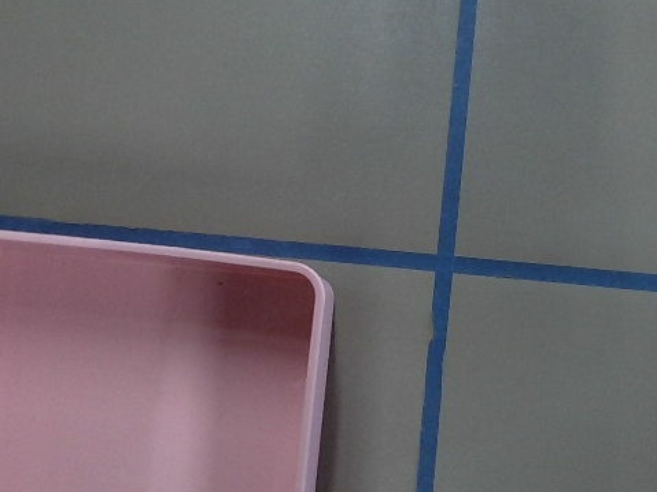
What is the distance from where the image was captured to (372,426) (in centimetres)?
37.5

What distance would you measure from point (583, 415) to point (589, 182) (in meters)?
0.135

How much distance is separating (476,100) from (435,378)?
167mm

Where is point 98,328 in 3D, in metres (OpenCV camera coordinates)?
(-0.139, 0.049, 0.397)

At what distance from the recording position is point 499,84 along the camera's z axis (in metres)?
0.370

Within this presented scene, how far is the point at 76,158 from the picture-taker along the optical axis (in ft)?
1.330

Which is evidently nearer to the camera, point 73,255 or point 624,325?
point 624,325

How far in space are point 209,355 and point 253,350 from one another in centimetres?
2.7

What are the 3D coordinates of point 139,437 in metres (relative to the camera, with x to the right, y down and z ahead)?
(-0.112, 0.114, 0.391)

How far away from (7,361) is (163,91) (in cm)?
19.0

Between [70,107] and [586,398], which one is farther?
[70,107]

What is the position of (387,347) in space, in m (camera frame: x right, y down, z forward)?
(0.035, 0.060, 0.375)

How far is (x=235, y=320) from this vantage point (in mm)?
386

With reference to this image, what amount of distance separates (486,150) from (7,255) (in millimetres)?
300

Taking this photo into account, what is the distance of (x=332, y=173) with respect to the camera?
1.256 feet

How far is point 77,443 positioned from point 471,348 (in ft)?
0.792

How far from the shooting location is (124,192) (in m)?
0.400

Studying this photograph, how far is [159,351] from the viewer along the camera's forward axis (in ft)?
1.284

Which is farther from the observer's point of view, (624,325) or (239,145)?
(239,145)

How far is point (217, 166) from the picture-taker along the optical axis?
0.393 metres

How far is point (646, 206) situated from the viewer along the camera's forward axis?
1.169ft
